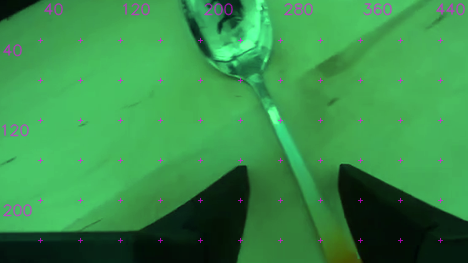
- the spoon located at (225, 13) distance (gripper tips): 69 millimetres.
